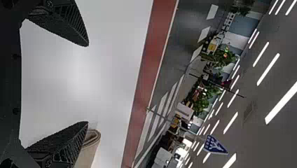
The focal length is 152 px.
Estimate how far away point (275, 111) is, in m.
3.596
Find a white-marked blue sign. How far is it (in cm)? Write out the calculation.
Position in the image: (210, 144)
Edge pixels: (204, 142), (226, 149)
Size in pixels = √((226 - 204)² + (149 - 142)²) = 23 px
Actual size ≈ 47.8 cm
Depth = focal length × actual size / size in pixels = 152 × 47.8 / 23 = 315.9 cm
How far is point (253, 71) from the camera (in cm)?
692.1
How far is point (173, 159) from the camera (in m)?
9.854
